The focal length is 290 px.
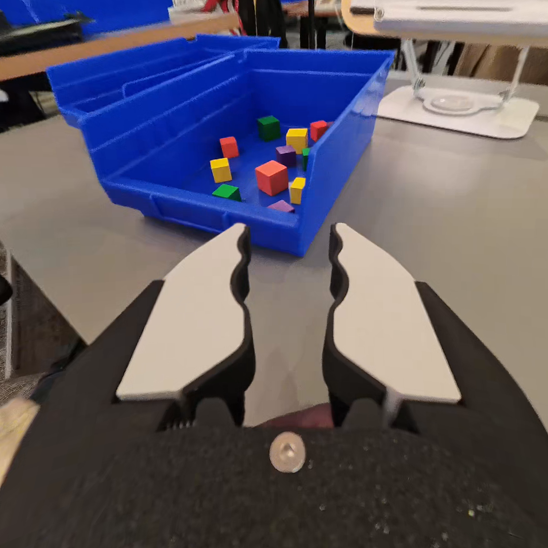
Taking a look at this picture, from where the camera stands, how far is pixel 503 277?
0.216 metres

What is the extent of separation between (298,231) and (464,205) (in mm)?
190

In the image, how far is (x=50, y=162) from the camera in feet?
1.429

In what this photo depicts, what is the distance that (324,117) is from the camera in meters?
0.408

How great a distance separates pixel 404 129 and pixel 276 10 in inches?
54.57

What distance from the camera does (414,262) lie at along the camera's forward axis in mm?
237

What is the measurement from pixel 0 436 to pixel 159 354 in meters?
0.283

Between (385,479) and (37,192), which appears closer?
(385,479)

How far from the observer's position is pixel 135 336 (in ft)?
0.257

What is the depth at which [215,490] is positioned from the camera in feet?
0.160

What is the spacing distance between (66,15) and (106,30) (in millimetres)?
128

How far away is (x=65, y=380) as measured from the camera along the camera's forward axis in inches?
2.72

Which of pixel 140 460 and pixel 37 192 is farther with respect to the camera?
pixel 37 192

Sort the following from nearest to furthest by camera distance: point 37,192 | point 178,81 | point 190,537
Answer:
point 190,537
point 178,81
point 37,192

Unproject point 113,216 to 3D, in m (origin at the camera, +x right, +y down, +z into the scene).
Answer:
(-0.172, -0.066, 0.328)

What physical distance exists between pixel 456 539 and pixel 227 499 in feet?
0.107

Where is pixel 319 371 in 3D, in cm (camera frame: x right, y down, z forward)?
(3.0, 5.9, 18.8)

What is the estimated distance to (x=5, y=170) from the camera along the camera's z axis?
0.431 m

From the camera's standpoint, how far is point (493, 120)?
39.0 centimetres

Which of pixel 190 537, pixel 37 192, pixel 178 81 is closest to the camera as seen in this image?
pixel 190 537

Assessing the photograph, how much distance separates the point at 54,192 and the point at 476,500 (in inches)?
18.41

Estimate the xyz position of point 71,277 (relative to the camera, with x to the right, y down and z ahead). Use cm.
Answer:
(-17.3, 0.1, 26.8)

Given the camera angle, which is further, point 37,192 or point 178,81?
point 37,192
